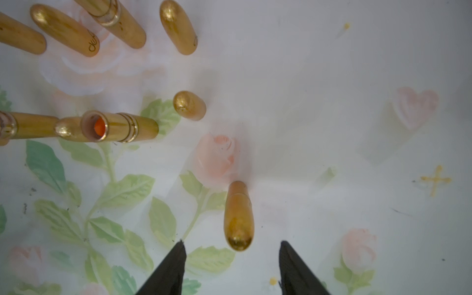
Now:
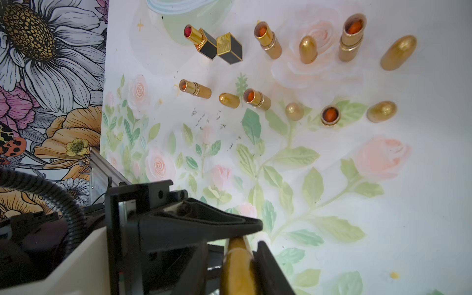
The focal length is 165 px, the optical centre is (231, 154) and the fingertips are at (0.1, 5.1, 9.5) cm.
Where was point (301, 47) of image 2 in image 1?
[40, 26]
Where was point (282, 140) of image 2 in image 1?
[100, 175]
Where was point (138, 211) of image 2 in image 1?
out of view
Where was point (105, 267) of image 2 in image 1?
out of view
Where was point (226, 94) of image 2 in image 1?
out of view
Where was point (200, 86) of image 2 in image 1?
out of view
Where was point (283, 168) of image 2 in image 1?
[117, 212]
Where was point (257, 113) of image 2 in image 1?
[47, 144]
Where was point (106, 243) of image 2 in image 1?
out of view
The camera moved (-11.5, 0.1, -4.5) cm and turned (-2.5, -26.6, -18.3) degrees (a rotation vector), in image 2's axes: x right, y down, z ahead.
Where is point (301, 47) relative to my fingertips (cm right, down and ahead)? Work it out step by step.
Match in image 1: (40, 26)
Lens distortion: small
With the camera's turn undone = (40, 26) rotated by (2.5, 26.6, 18.3) degrees = (193, 19)
Disparity in x = 193 − 301 = -108 px
Pixels from centre = 193 − 231 = -38 px
Depth = (focal length × move right − pixels from centre × move ahead) / disparity = (165 × (-11.5) − (-38) × (-4.5)) / (-108) = (-1897.5 − 171) / (-108) = -2068.5 / (-108) = 19.2 cm
Right of the camera ≈ 8.1 cm
Down from the camera ≈ -11.5 cm
Offset = (right, down, depth) − fingertips = (8.1, -11.5, 19.2) − (0.1, 5.1, 9.5) = (8.0, -16.6, 9.7) cm
Between the fingers? no
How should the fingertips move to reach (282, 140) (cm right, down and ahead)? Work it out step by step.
Match in image 1: (100, 175)
Lens distortion: small
With the camera's turn undone = (100, 175) rotated by (2.5, 26.6, 18.3) degrees = (197, 141)
Disparity in x = 197 − 282 = -85 px
Pixels from centre = 197 − 231 = -34 px
Depth = (focal length × move right − pixels from centre × move ahead) / disparity = (165 × (-11.5) − (-34) × (-4.5)) / (-85) = (-1897.5 − 153) / (-85) = -2050.5 / (-85) = 24.1 cm
Right of the camera ≈ 7.4 cm
Down from the camera ≈ -1.8 cm
Offset = (right, down, depth) − fingertips = (7.4, -1.8, 24.1) − (0.1, 5.1, 9.5) = (7.3, -6.9, 14.6) cm
Between the fingers? no
